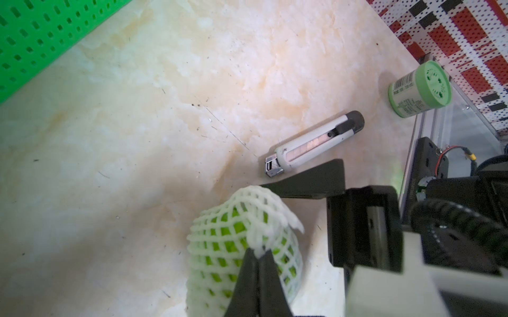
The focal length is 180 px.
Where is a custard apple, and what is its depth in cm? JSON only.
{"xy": [234, 241], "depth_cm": 9.3}
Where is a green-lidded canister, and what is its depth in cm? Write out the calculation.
Position in the image: (419, 89)
Edges: (413, 71), (425, 111)
Apparent span = √((425 - 413)² + (111 - 71)²) = 42 px
True span ≈ 5.8 cm
Distance = focal length · true span / apparent span = 180 · 5.8 / 42 = 24.9 cm
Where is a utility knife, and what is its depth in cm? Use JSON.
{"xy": [313, 142], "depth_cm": 20.7}
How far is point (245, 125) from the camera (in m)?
0.189
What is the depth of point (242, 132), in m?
0.186
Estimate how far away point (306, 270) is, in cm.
18.6
